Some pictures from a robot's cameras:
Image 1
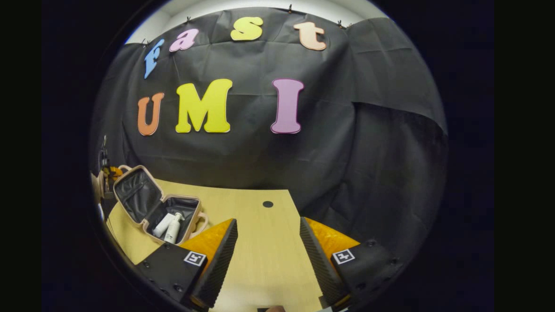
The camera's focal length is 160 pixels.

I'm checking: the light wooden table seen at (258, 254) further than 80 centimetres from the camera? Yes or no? No.
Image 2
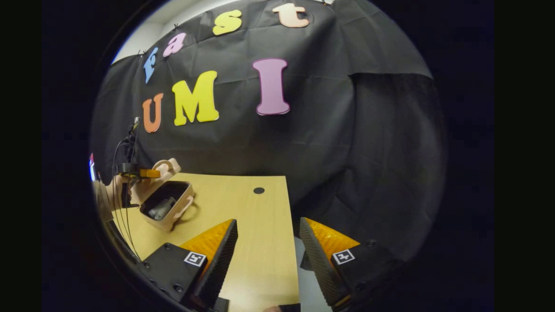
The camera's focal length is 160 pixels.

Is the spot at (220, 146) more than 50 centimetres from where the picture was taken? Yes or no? Yes.
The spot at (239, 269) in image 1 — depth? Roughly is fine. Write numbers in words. Thirty-six centimetres.
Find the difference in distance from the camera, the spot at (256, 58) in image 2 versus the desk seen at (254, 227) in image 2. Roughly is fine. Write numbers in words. Fourteen centimetres.
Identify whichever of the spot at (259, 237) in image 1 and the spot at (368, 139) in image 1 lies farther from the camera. The spot at (368, 139) in image 1.
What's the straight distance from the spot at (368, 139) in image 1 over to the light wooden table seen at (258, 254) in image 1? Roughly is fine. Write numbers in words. Eighty-nine centimetres.
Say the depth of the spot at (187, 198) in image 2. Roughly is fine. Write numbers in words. Fifty-eight centimetres.
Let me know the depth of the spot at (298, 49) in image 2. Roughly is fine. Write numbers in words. Sixty-four centimetres.
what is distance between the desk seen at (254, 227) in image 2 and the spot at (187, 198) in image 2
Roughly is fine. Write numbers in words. Thirty-three centimetres.
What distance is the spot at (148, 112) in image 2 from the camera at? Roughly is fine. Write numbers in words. Seventy-four centimetres.
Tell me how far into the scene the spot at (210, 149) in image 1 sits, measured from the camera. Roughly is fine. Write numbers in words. Seventy-nine centimetres.
